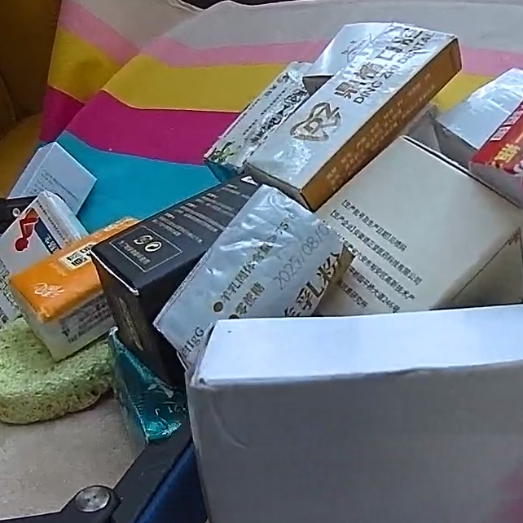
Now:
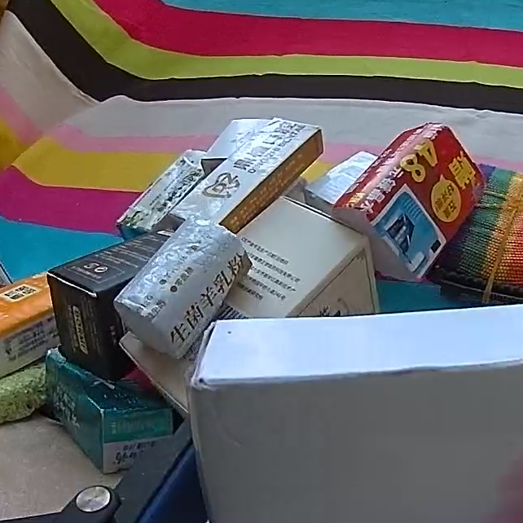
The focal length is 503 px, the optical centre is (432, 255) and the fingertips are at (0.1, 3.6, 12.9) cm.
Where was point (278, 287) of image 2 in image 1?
[390, 289]
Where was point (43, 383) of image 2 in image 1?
[110, 364]
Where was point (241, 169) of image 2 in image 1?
[345, 98]
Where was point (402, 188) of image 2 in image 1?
out of view
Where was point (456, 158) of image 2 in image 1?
out of view
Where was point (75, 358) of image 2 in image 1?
[133, 349]
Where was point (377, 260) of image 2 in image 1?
out of view
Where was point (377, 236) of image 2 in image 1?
out of view
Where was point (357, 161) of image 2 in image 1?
[509, 83]
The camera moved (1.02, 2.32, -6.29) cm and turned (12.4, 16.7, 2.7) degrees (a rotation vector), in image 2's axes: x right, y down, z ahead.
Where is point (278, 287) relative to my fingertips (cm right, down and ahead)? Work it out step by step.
In image 1: (390, 289)
Lens distortion: small
Without the rotation = (390, 289) rotated by (-12.4, -16.7, -2.7) degrees = (233, 415)
Parallax in y = 415 - 287 = 128 px
Pixels from centre = 415 - 255 = 160 px
Depth = (focal length * move down - pixels from centre * move ahead) / parallax = (503 * 2.32 - 160 * (-6.29)) / 128 = (1166.96 - (-1006.4)) / 128 = 2173.36 / 128 = 17.0 cm
Right of the camera: about -5.4 cm
Down from the camera: about 1.1 cm
Offset = (right, down, depth) - fingertips = (-5.4, 1.1, 17.0) - (0.1, 3.6, 12.9) = (-5.5, -2.5, 4.1) cm
Between the fingers? no
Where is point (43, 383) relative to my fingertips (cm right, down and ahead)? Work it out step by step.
In image 1: (110, 364)
Lens distortion: too large to triangulate
Depth: about 17.5 cm
Right of the camera: about -17.9 cm
Down from the camera: about 5.9 cm
Offset = (right, down, depth) - fingertips = (-17.9, 5.9, 17.5) - (0.1, 3.6, 12.9) = (-18.0, 2.3, 4.6) cm
Between the fingers? no
